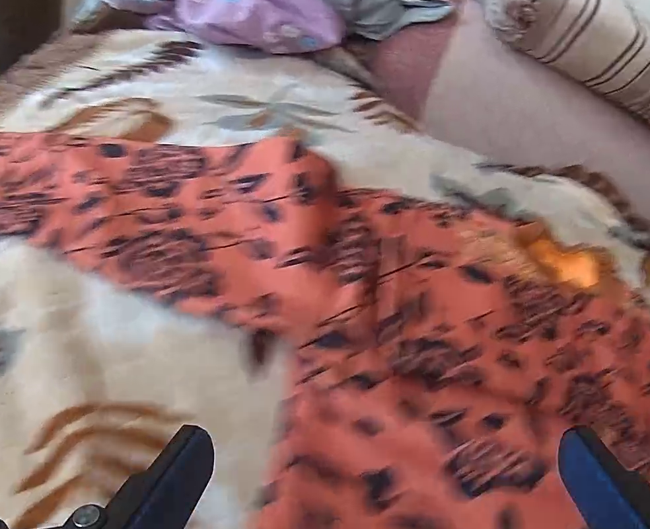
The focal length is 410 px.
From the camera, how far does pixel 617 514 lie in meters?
0.06

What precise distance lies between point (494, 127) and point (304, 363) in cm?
47.9

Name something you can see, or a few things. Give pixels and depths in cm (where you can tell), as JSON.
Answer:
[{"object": "striped bolster", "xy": [637, 54], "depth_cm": 36.0}, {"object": "leaf-patterned blanket", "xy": [22, 319]}, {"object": "purple cloth", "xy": [253, 14], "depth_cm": 43.3}]

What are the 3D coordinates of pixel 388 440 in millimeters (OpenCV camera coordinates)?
(31, 88, 190)

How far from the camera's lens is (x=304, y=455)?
17.4cm

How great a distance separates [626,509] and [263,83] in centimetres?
50.3

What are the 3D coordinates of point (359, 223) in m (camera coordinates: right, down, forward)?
(0.025, -0.031, 0.298)

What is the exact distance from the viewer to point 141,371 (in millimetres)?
188

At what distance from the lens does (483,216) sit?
362 millimetres

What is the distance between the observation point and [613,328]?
0.979 feet

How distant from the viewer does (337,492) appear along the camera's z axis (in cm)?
16.4

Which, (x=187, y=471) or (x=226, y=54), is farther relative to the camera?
(x=226, y=54)

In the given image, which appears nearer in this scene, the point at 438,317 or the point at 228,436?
the point at 228,436

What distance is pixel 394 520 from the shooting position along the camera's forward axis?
0.15 m

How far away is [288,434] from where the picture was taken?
0.600ft

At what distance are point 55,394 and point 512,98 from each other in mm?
608

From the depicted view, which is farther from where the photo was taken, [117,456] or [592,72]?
[592,72]

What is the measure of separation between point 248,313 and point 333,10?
1.476ft
